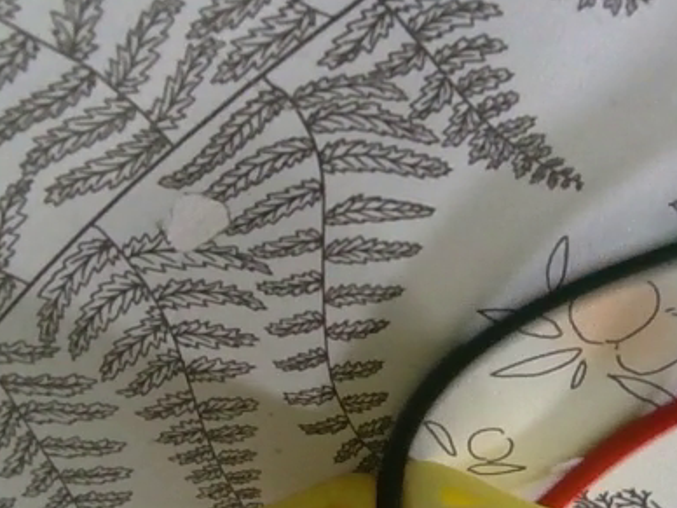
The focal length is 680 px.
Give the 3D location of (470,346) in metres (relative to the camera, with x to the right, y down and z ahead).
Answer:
(0.016, 0.011, 0.081)

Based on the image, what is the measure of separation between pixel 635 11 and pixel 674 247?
0.088 feet

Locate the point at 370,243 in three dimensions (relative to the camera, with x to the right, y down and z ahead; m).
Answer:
(0.004, -0.001, 0.075)

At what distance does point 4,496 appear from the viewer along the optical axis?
0.094m

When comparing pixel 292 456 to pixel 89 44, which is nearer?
pixel 89 44

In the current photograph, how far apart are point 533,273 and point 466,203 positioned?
0.012m

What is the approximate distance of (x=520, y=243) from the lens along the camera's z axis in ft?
0.244

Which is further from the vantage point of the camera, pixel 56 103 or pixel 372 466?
pixel 372 466

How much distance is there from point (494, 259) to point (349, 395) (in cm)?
2.5

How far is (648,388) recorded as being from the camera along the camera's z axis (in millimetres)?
83

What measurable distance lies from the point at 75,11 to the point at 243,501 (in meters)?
0.065

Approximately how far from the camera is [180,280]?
78 millimetres

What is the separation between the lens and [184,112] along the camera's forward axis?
69 millimetres

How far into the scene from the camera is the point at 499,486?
91 millimetres

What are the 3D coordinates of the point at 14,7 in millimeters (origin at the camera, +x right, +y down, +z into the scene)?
(-30, -23, 65)

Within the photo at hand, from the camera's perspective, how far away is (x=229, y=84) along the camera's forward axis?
0.068 m

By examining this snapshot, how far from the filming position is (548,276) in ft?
0.250

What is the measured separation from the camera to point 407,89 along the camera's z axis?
0.221 ft

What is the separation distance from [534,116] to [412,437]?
44 millimetres

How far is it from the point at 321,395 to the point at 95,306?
0.029 metres
